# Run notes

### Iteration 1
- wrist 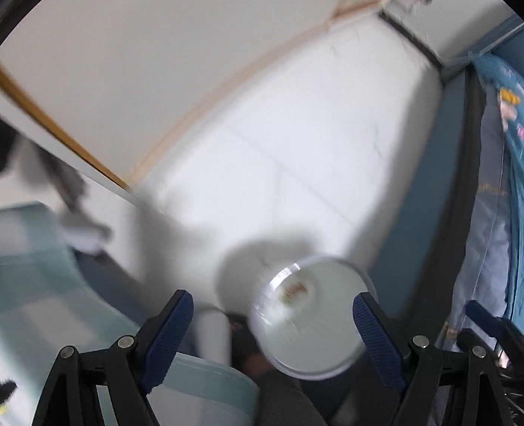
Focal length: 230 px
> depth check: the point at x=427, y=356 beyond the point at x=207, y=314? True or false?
false
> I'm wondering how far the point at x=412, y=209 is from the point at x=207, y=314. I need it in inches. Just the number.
23.7

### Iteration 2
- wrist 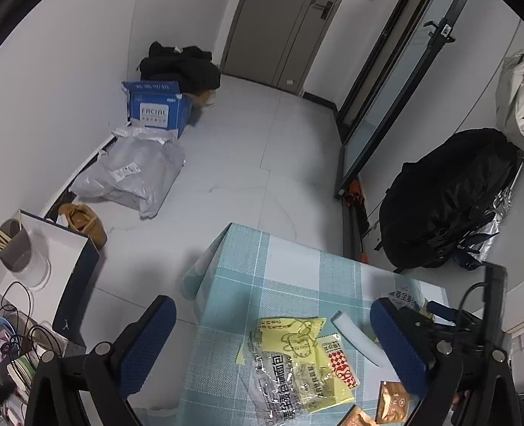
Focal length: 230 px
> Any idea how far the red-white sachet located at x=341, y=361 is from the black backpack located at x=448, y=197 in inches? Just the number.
16.5
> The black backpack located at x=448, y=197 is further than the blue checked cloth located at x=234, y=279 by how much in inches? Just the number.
5.0
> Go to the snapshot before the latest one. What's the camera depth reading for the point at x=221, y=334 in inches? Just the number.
14.8
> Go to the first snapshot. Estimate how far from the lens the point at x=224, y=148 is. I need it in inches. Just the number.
21.8

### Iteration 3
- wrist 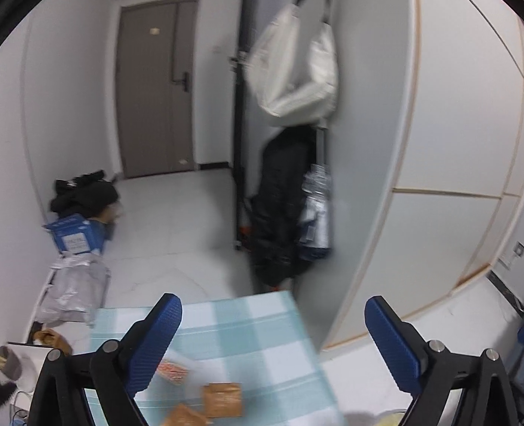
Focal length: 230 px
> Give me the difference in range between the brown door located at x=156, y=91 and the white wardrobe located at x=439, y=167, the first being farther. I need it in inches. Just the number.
61.7
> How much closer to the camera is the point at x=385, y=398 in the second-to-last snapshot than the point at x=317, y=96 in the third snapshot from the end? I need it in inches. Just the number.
17.8
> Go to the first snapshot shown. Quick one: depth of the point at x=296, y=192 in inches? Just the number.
22.3
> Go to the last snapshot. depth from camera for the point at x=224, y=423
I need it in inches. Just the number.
9.1
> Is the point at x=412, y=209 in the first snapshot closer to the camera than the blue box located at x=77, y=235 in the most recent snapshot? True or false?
true
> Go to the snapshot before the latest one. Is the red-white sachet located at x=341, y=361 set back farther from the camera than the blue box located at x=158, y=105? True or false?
false
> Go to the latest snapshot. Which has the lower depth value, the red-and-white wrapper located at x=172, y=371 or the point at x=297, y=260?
red-and-white wrapper located at x=172, y=371
